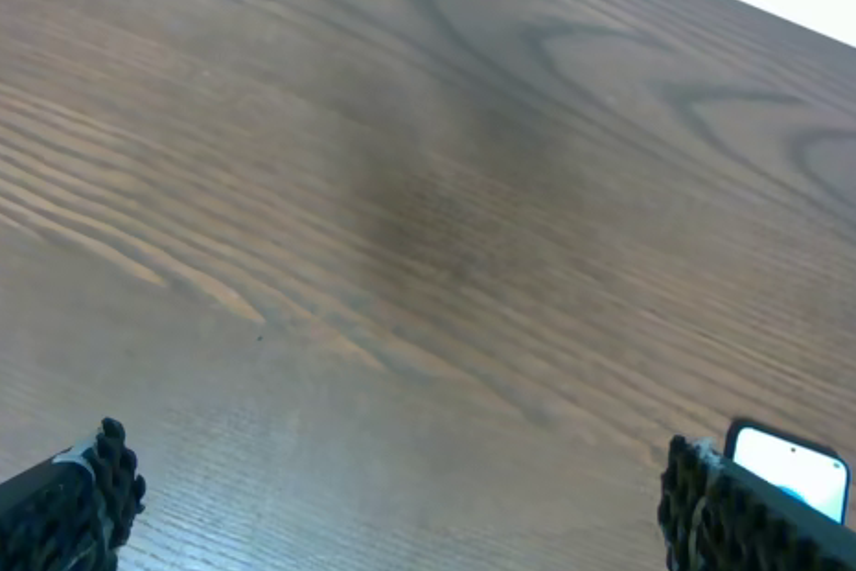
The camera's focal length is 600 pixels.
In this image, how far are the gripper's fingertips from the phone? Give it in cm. 36.0 cm
